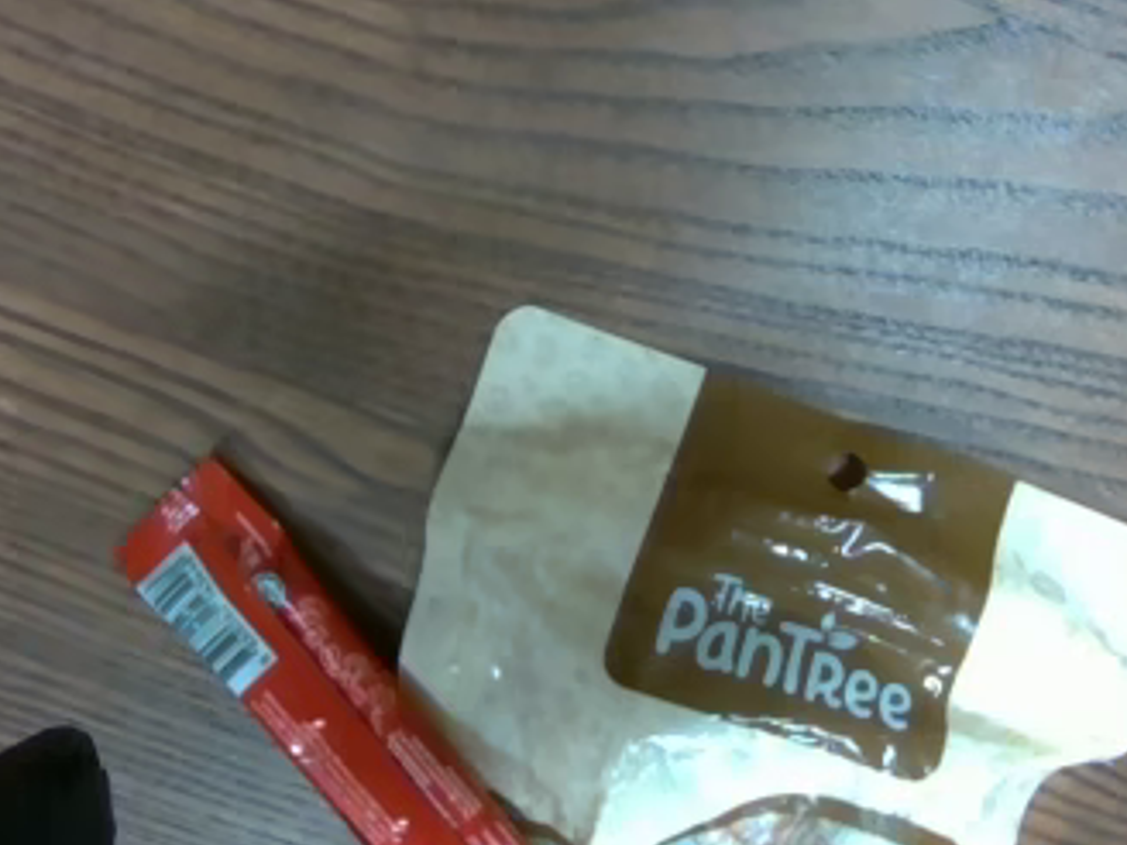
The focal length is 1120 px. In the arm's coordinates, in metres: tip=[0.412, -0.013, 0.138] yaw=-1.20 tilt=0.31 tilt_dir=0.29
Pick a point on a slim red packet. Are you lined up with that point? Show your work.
Slim red packet: pixel (221, 578)
Spot straight below the gripper: (657, 471)
Offset right in the image ≈ -0.090 m
Offset up in the image ≈ -0.025 m
Image right, in the arm's axes = (cos(yaw), sin(yaw)) = (cos(-1.20), sin(-1.20)) = (0.362, -0.932)
Image up, in the arm's axes = (-sin(yaw), cos(yaw)) = (0.932, 0.362)
Move = offset right * image right + offset up * image up = -0.090 * (0.362, -0.932) + (-0.025) * (0.932, 0.362) = (-0.056, 0.075) m
New position = tip + move = (0.412, -0.013) + (-0.056, 0.075) = (0.356, 0.062) m
Distance to move = sqrt((-0.056)^2 + 0.075^2) = 0.094 m
Lined up (within 0.02 m)? 0.094 >= 0.02, so no
